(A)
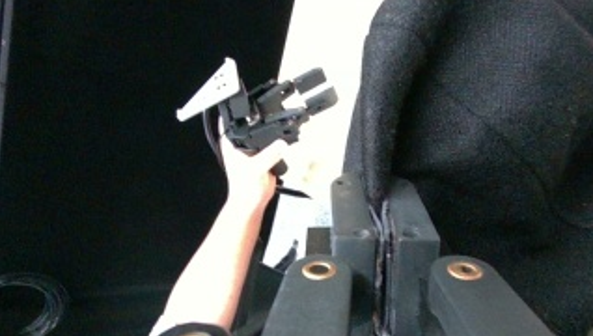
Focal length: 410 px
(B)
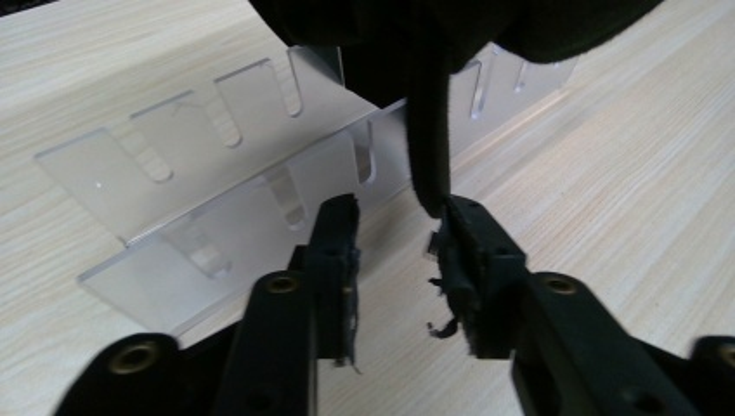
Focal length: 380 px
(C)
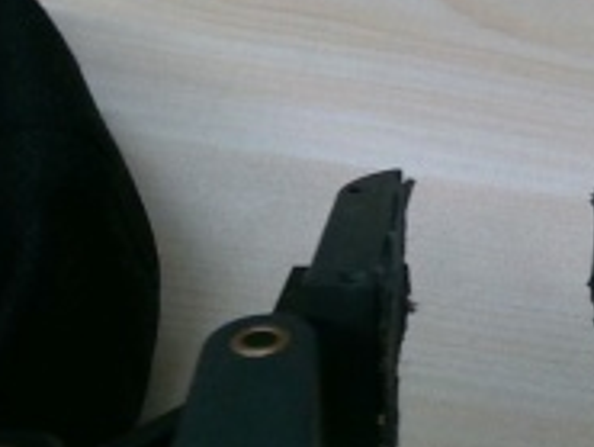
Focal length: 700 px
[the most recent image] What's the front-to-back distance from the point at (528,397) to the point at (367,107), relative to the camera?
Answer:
0.04 m
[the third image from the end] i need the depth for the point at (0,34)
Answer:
1.03 m
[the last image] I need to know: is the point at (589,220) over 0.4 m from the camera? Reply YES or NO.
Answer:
NO
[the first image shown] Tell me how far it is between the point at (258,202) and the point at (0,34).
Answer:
0.90 m
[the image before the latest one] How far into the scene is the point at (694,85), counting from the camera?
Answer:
0.28 m
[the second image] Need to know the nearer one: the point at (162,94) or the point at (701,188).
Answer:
the point at (701,188)
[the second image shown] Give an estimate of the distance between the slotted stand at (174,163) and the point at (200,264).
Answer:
0.06 m
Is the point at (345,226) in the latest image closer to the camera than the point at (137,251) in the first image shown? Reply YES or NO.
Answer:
YES
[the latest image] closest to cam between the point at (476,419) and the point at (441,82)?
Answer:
the point at (476,419)
